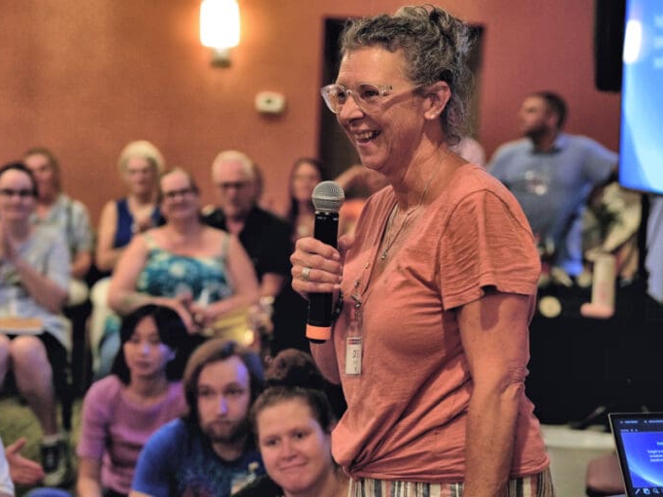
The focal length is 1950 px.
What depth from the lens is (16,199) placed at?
310 inches

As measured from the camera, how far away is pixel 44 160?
32.3 feet

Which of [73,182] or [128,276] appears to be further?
[73,182]

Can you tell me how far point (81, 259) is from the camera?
956cm

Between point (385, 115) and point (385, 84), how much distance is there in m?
0.05

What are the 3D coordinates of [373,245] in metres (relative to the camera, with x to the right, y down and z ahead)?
(0.07, -0.01, 3.28)

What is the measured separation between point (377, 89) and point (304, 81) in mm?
9629

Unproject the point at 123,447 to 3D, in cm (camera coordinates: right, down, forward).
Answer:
(-71, 69, 671)

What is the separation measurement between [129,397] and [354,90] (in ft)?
12.8

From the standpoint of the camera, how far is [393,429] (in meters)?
3.06

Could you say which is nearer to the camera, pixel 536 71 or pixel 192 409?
pixel 192 409

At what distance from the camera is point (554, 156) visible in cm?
1085

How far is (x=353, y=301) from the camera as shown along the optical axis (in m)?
3.21

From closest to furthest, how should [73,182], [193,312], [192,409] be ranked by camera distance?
1. [192,409]
2. [193,312]
3. [73,182]

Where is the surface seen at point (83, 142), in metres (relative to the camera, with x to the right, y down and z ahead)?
(-1.29, -0.55, 10.15)

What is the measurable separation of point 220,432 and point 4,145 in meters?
3.73

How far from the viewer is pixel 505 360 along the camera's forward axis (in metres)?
2.86

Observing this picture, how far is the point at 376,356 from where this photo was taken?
3.05m

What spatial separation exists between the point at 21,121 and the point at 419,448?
671 centimetres

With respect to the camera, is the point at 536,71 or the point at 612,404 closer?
the point at 612,404

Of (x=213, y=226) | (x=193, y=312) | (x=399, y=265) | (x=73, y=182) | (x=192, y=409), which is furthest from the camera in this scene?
(x=73, y=182)

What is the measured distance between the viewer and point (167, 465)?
623 cm

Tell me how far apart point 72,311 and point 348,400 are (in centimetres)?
547
